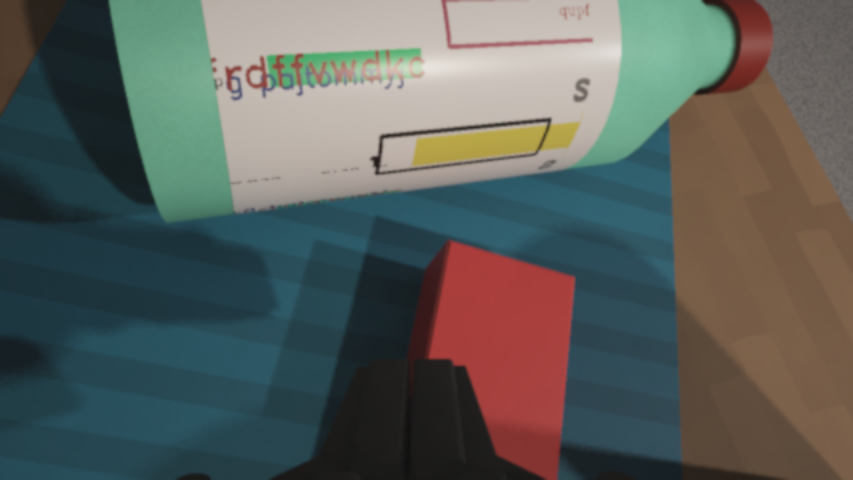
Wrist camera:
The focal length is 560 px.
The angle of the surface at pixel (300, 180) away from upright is 8°.
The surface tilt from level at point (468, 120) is 61°.
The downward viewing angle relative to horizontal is 64°.
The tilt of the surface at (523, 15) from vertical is 67°.
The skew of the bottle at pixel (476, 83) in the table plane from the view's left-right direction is 15°.
